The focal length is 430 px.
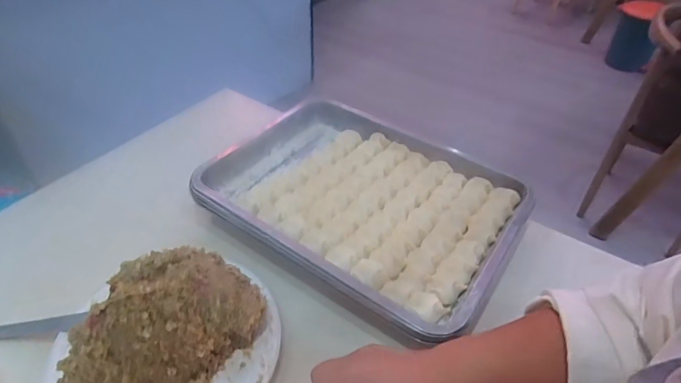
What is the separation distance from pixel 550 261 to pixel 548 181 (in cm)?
158.6

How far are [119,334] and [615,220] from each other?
153.5 cm

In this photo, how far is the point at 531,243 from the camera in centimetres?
57.3

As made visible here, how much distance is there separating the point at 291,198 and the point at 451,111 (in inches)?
60.84

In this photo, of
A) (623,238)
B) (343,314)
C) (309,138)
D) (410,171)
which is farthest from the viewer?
(623,238)

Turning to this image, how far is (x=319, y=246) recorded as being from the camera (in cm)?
50.3

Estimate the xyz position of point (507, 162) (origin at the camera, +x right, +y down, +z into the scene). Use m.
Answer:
(0.775, -0.136, 1.999)

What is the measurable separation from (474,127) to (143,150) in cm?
157.2

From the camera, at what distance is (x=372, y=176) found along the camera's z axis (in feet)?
1.949

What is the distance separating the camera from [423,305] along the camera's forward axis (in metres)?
0.449

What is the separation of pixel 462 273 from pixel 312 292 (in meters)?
0.173

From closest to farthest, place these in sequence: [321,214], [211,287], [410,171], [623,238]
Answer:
1. [211,287]
2. [321,214]
3. [410,171]
4. [623,238]

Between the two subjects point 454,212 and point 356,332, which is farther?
point 454,212

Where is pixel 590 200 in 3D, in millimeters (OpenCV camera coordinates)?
(920, 34, 1588)

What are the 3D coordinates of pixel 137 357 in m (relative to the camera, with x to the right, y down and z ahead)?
(-0.186, 0.152, 0.395)

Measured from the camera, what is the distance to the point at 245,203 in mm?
552

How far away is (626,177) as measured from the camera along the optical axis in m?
1.633

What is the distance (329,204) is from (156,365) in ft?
0.863

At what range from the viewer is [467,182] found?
581 mm

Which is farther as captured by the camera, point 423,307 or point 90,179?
point 90,179

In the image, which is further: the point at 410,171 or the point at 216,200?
the point at 410,171

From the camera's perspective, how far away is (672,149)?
1241 millimetres

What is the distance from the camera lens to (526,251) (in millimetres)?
565
